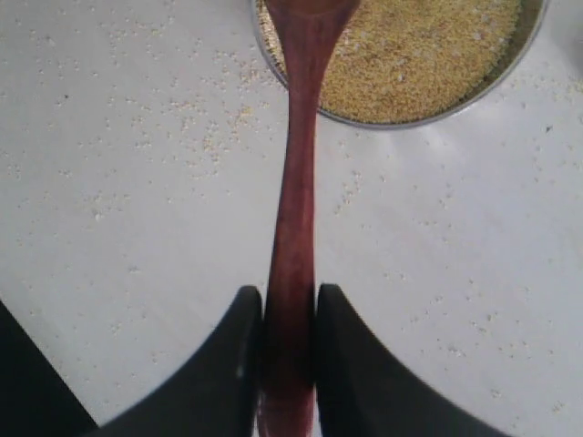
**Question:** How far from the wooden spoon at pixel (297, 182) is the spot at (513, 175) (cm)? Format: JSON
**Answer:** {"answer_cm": 20.7}

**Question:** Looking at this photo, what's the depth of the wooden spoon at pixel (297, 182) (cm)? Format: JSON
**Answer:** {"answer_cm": 10.9}

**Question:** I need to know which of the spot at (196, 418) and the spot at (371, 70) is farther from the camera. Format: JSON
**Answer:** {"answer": "spot at (371, 70)"}

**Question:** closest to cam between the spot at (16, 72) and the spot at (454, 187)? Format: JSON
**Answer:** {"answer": "spot at (454, 187)"}

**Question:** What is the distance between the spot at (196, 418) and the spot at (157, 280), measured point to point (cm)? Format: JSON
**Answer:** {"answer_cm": 25.8}

